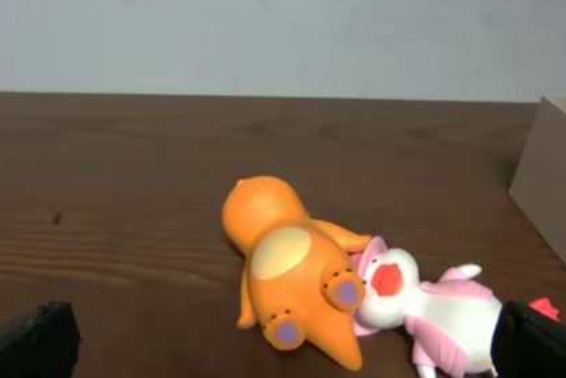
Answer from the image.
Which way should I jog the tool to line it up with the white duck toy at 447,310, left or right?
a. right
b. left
a. right
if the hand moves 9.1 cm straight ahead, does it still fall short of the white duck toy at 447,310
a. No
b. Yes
b. Yes
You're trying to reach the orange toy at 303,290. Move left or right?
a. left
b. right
b. right
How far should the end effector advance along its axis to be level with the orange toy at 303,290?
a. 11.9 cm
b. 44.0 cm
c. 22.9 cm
a. 11.9 cm
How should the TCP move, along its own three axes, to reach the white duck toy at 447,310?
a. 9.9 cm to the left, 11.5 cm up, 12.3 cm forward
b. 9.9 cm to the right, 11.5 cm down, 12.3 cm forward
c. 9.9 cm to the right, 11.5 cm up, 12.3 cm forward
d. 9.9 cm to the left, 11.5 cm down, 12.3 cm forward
b. 9.9 cm to the right, 11.5 cm down, 12.3 cm forward
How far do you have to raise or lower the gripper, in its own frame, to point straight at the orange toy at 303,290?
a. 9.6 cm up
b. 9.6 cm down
b. 9.6 cm down
